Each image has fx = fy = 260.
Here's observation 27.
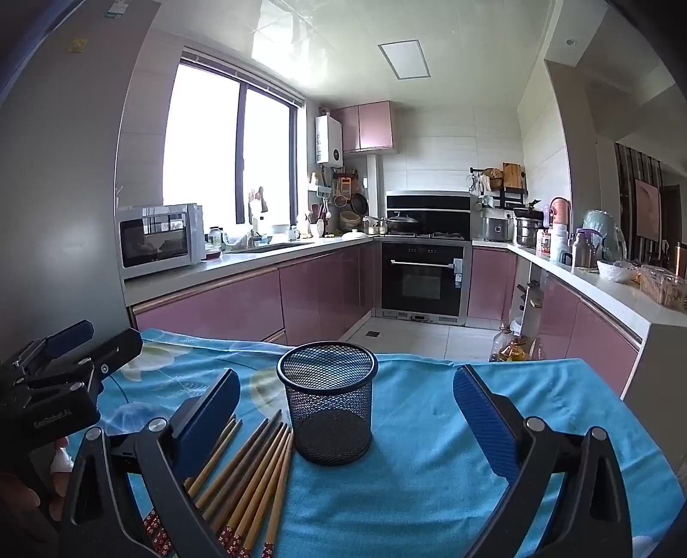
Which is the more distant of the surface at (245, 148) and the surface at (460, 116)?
the surface at (460, 116)
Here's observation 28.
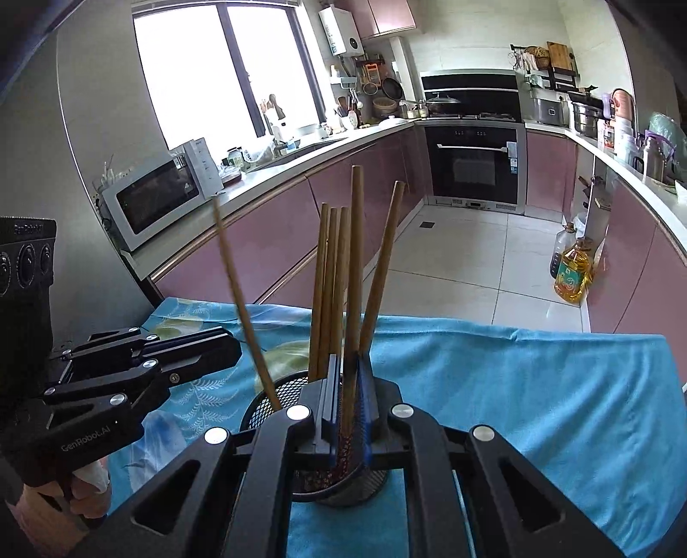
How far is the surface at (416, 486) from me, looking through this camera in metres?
0.05m
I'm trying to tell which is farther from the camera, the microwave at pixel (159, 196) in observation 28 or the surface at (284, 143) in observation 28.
the surface at (284, 143) in observation 28
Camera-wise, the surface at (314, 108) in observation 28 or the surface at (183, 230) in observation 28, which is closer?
the surface at (183, 230) in observation 28
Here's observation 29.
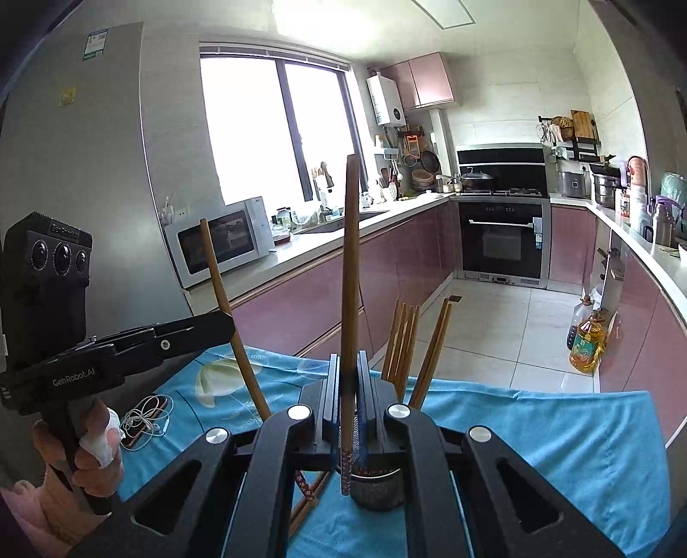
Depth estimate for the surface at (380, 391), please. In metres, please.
0.09m
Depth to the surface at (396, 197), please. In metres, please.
2.29m
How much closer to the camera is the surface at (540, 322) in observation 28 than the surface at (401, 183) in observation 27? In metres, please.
1.66m
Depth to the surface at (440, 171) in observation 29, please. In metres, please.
2.45m
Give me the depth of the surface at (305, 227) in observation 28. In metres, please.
1.06m
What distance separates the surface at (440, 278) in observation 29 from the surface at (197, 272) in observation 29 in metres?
1.86m
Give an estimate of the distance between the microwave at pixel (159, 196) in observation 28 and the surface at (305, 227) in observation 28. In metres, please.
0.60m
